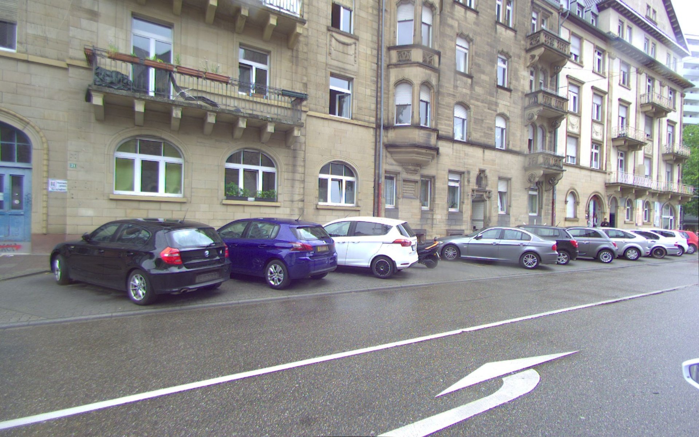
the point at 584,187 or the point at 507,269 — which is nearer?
the point at 507,269

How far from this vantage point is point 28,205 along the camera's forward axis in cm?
1036

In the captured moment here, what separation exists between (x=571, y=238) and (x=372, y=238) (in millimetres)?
9891

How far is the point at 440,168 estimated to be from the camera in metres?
19.0

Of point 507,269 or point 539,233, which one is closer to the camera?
point 507,269

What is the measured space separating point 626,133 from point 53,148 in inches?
1514

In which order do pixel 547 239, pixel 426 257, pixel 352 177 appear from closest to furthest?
1. pixel 426 257
2. pixel 547 239
3. pixel 352 177

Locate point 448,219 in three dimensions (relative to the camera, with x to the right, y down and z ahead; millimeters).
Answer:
(5252, -115, 19473)

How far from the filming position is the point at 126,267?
6350 millimetres

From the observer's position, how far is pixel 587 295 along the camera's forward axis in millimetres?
7832

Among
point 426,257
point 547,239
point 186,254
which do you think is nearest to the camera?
point 186,254

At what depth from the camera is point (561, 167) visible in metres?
23.2

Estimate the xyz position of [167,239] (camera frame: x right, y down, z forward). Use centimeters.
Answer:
(-320, 30, 621)

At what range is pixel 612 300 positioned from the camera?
24.2 feet

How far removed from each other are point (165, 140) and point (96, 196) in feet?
8.73

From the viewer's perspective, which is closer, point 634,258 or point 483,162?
point 634,258

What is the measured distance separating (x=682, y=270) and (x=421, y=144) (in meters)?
10.7

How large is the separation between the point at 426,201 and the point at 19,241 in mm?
16091

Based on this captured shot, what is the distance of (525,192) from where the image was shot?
23067 millimetres

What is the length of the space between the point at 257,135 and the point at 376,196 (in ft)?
19.9

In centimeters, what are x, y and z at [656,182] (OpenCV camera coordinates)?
(2815, -338, 3316)

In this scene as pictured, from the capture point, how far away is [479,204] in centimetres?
2155

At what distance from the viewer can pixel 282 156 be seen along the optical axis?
45.6ft
